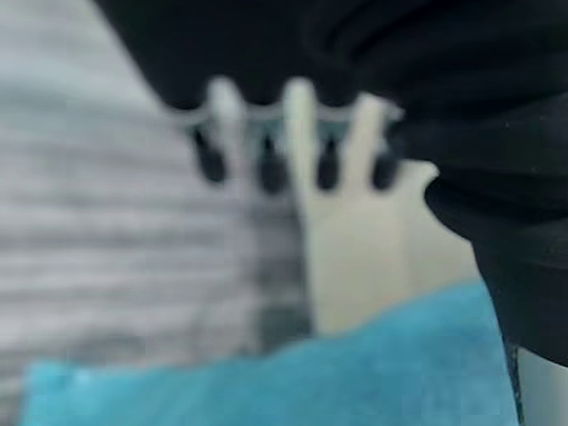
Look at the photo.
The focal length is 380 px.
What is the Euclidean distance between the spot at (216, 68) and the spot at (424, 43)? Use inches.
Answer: 2.7 inches.
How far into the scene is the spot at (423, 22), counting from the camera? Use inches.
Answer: 2.5 inches.
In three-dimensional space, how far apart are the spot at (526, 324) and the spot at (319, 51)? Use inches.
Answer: 3.1 inches.
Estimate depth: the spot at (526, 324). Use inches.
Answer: 3.1 inches.
